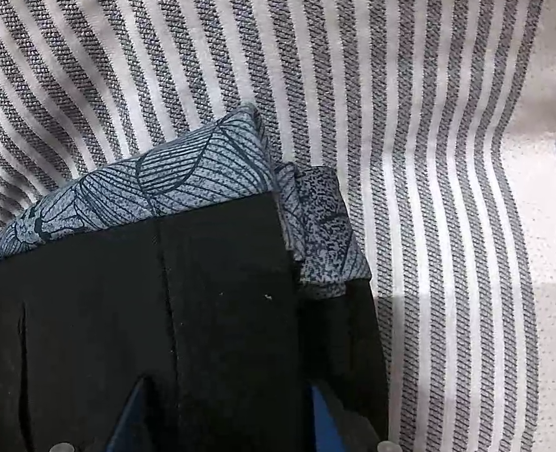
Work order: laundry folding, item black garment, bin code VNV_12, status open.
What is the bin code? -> The bin code is VNV_12.
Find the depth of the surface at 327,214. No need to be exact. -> 13 cm
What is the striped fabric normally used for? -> Striped fabric like this is normally used as bedding or a cover.
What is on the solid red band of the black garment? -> The band isn't solid red; it is blue-grey with a dark line pattern.
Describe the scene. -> A folded black garment with a blue-grey patterned band along its top edge lies on grey-and-white striped fabric. Parts of something blue, probably the gripper, show at the bottom edge. The striped fabric fills the background and has soft creases.
